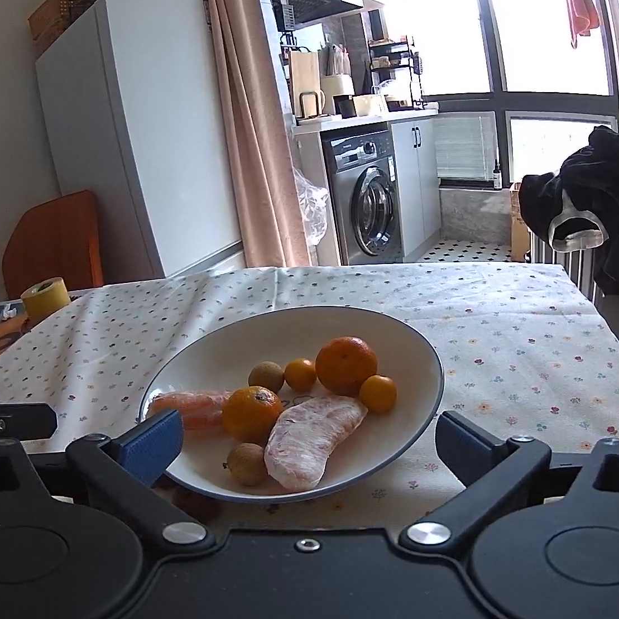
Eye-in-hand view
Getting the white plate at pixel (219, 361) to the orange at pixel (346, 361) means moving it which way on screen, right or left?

right

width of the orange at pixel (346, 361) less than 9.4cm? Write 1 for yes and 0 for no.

1

